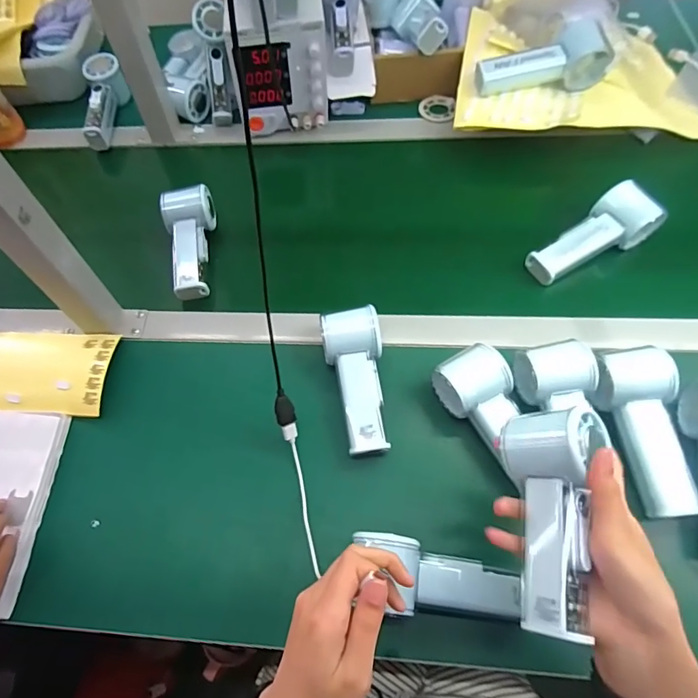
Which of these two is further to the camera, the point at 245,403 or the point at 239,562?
the point at 245,403

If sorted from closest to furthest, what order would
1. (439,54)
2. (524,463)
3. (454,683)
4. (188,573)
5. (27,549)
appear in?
(524,463) → (27,549) → (188,573) → (454,683) → (439,54)

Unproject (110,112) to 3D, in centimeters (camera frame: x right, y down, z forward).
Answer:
(-37.8, -37.2, 70.0)

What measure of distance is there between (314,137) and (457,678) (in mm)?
745

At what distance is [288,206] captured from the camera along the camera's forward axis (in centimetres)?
78.6

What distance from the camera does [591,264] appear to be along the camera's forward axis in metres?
0.592

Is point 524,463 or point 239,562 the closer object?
point 524,463

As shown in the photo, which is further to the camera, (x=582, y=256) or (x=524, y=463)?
(x=582, y=256)

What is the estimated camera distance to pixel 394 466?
0.478 meters

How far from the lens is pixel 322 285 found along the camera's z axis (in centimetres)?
89.3

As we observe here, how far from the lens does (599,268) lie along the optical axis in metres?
0.607

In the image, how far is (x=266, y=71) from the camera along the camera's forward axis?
61.6cm

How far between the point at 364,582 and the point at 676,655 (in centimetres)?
18.9

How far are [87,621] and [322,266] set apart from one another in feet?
2.134

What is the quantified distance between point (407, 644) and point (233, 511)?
0.743 ft

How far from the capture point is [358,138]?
2.363ft

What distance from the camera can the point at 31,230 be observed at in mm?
383

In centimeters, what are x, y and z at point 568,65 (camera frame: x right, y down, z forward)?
(27.2, -35.5, 61.8)

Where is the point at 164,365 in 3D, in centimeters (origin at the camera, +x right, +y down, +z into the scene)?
(-21.6, 2.0, 51.7)

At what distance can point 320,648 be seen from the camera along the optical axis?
0.272 meters

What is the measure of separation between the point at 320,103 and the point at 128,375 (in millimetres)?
460

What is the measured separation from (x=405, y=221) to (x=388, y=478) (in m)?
0.544

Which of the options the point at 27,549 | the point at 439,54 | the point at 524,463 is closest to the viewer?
the point at 524,463
